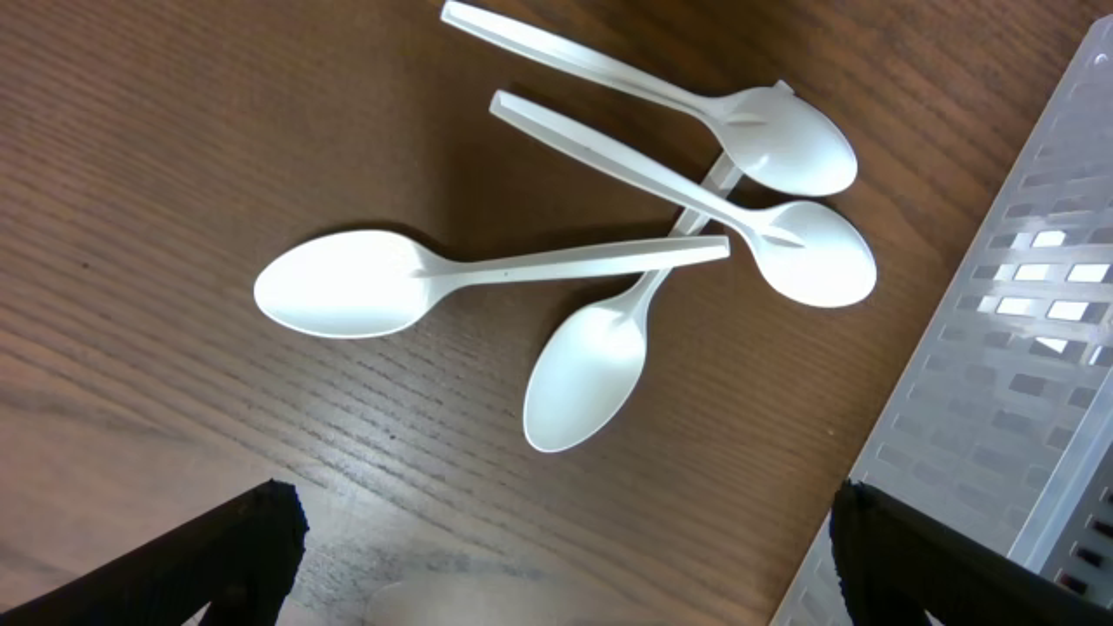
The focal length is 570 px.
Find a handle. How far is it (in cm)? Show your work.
Position in the image: (628, 258)
Opposite edges: (459, 274), (727, 247)
Apparent size = √((727 - 459)² + (274 - 247)²) = 269 px
True size ≈ 9.9 cm
Depth = focal length × true size / apparent size = 570 × 9.9 / 269 = 21.0 cm
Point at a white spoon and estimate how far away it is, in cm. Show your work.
Position in the image: (353, 286)
Opposite edges: (254, 294), (727, 251)
Apparent size = √((727 - 254)² + (294 - 251)²) = 475 px
True size ≈ 16.9 cm
Depth = focal length × true size / apparent size = 570 × 16.9 / 475 = 20.3 cm
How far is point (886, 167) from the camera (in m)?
0.227
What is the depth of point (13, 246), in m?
0.192
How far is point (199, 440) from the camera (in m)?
0.207
